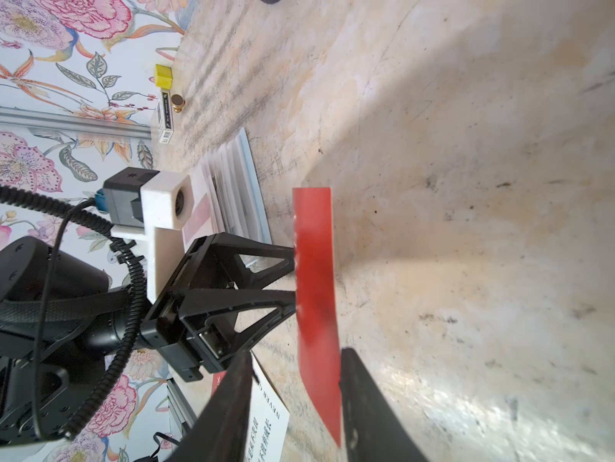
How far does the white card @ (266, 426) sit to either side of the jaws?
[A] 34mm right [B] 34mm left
[B] 34mm left
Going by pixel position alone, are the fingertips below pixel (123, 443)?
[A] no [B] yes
[A] no
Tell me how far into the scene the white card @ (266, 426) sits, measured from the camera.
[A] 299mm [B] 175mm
[A] 299mm
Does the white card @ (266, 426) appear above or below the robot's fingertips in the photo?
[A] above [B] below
[B] below
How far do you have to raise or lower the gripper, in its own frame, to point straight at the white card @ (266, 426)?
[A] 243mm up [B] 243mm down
[B] 243mm down
